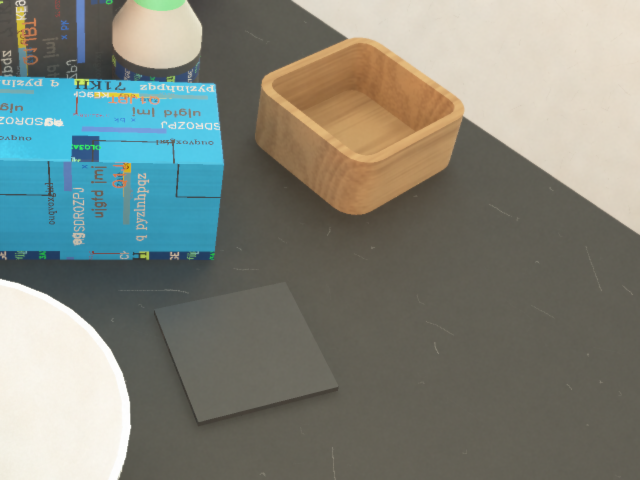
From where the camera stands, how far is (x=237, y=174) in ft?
2.080

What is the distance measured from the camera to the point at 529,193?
0.661 metres

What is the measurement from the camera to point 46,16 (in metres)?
0.568

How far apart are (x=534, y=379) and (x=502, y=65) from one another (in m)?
0.489

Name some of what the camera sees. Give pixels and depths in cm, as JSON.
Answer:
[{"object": "tray", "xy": [362, 118], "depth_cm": 68.6}]

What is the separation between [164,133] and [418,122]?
0.655 ft

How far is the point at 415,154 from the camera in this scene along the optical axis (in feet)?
2.049

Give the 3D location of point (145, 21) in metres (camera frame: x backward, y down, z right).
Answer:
(-0.578, -0.120, -0.096)

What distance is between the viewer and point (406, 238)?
2.020 feet

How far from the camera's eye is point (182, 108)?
21.95 inches

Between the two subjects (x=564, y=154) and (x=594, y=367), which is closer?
(x=594, y=367)

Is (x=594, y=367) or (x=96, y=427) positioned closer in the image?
(x=96, y=427)

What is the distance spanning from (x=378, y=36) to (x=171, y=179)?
586mm

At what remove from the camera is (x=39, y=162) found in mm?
515

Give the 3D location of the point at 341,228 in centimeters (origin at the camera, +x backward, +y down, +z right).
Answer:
(-61.4, -0.7, 1.3)

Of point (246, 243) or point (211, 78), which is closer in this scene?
point (246, 243)

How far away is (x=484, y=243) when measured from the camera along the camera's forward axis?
2.042 ft

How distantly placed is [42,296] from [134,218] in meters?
0.094
